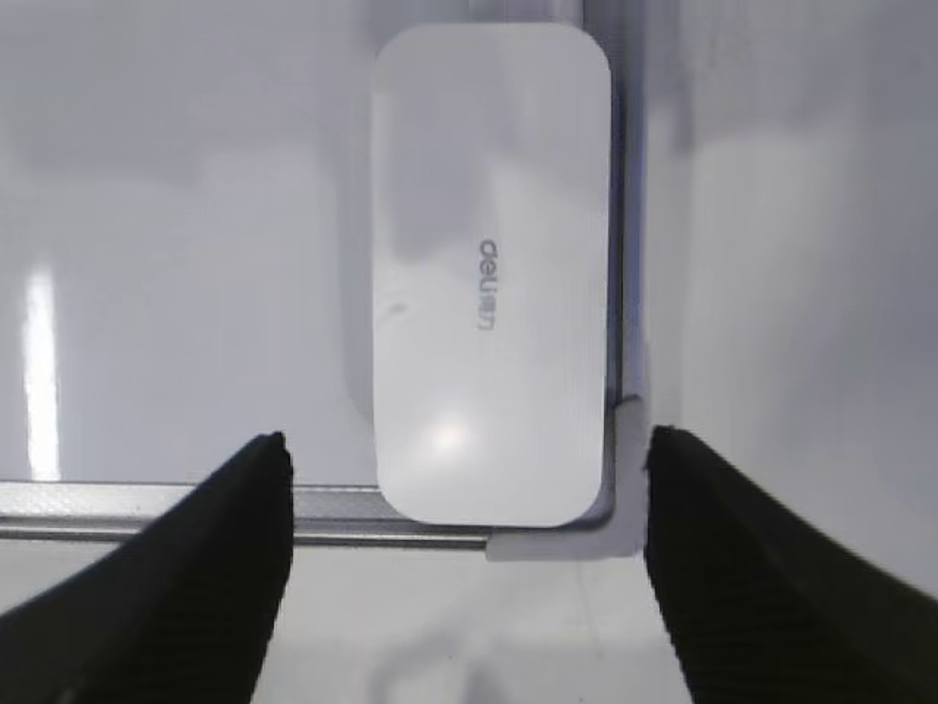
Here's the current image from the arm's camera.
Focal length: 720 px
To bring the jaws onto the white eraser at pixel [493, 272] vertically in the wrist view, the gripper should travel 0.3 in up.
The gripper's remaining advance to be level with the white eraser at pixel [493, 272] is 3.1 in.
